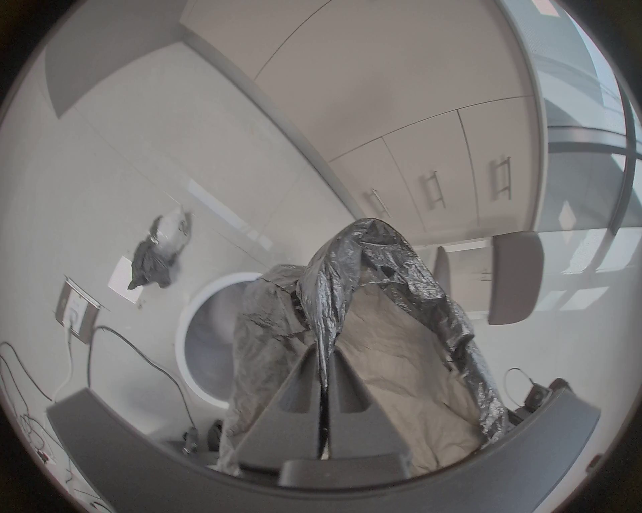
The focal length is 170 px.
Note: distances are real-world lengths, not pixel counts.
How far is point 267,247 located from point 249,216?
0.111 meters

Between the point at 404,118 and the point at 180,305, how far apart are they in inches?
29.41

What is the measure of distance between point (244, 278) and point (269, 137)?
1.782ft

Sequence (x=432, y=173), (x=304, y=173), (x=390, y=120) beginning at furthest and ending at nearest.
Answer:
(x=304, y=173), (x=432, y=173), (x=390, y=120)

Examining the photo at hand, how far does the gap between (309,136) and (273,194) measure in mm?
234

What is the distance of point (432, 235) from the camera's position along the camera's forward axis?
0.669 meters

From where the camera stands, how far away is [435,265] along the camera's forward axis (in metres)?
0.449

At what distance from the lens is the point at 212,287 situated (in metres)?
0.216

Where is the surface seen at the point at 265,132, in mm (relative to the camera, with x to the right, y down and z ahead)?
(-201, -442, 519)

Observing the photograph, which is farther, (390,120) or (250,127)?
(250,127)

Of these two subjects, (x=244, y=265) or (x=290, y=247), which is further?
(x=290, y=247)

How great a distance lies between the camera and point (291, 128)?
0.541 metres

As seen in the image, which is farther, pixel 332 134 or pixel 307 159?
pixel 307 159

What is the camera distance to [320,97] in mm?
380

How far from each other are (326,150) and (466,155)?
17.27 inches

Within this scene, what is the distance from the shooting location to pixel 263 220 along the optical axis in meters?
0.523

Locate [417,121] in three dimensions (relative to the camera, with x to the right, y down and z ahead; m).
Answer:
(0.251, -0.353, 0.344)

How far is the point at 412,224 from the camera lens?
0.666 meters

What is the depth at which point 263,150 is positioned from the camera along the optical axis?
51.9 cm

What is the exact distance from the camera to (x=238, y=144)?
45.5 cm

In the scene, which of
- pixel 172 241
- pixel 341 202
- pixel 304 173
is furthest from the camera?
pixel 341 202

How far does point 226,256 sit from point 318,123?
0.489 metres

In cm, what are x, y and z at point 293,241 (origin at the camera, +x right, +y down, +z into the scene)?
(-10.0, -5.2, 60.1)
